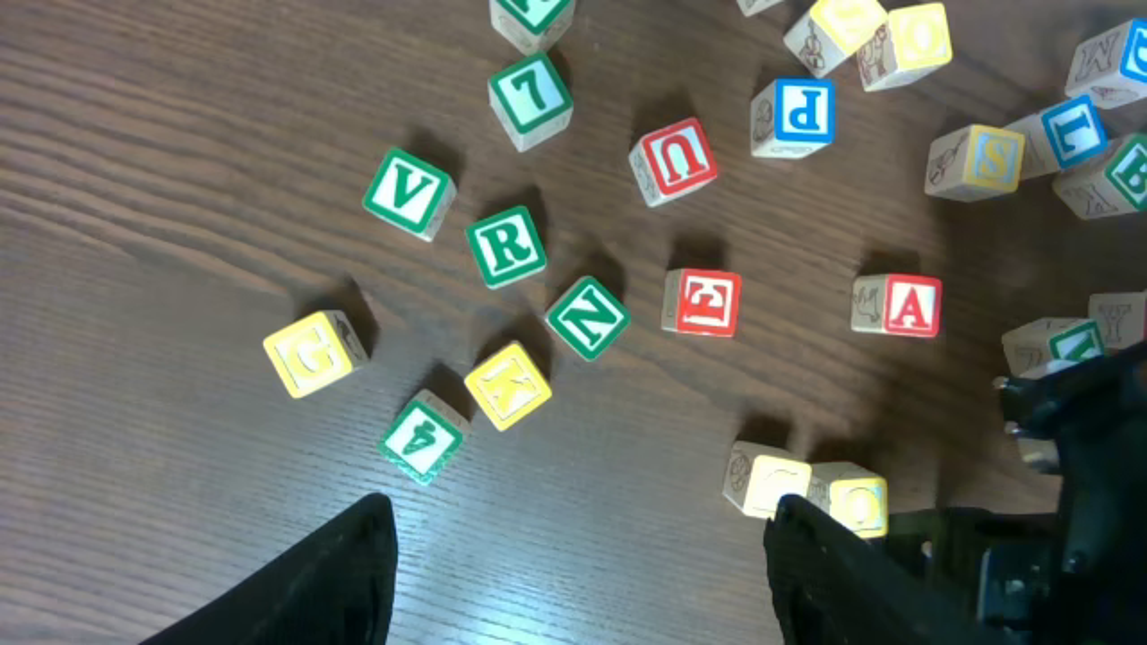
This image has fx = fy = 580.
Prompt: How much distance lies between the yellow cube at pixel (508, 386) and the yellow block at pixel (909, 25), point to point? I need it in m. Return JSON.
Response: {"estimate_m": 0.262}

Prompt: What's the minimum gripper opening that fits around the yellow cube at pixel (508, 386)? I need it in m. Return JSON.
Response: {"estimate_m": 0.031}

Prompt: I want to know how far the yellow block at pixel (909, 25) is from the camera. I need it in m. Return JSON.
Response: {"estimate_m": 0.282}

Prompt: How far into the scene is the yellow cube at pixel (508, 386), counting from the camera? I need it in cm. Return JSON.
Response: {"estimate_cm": 26.7}

